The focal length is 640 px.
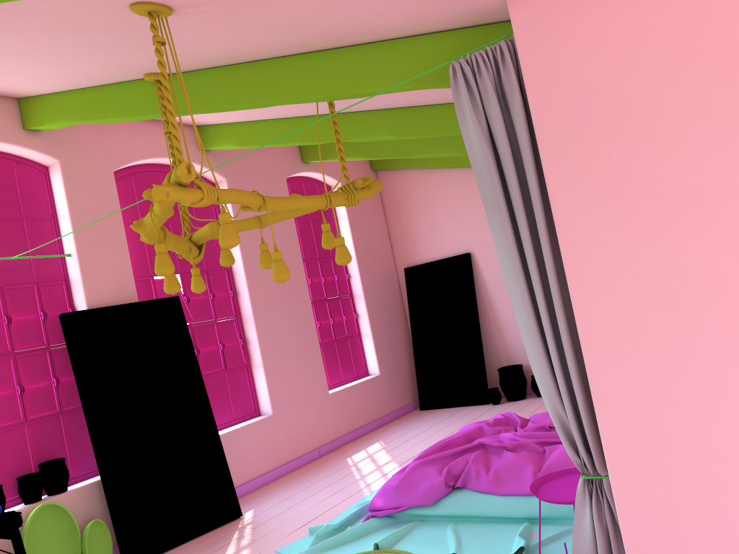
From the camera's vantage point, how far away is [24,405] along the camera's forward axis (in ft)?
17.7

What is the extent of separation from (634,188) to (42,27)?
309 cm

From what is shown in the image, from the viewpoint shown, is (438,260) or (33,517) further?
(438,260)

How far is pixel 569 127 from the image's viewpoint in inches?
107

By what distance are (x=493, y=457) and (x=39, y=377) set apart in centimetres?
390

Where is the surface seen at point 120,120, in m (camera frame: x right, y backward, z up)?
(-1.93, -4.95, 1.27)

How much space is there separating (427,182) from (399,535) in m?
6.22

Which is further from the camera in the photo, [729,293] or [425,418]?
[425,418]

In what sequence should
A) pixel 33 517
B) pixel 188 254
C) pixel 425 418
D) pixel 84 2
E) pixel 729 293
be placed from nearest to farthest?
1. pixel 729 293
2. pixel 84 2
3. pixel 188 254
4. pixel 33 517
5. pixel 425 418

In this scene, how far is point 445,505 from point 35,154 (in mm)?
4644

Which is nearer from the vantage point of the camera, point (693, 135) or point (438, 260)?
point (693, 135)

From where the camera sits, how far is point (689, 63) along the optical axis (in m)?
2.44

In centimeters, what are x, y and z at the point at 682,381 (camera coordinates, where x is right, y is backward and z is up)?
(125, -255, -39)

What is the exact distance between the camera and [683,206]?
2.50 metres

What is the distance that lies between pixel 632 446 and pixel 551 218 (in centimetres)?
106

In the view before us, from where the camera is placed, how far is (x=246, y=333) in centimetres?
758

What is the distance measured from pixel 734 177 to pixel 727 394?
83cm

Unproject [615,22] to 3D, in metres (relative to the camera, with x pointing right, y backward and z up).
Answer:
(0.99, -2.57, 1.05)

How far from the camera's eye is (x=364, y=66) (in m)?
3.63

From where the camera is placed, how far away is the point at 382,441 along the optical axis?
814 cm

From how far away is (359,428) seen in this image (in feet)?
28.6

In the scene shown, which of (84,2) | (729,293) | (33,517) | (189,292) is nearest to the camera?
(729,293)

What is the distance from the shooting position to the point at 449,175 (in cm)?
963
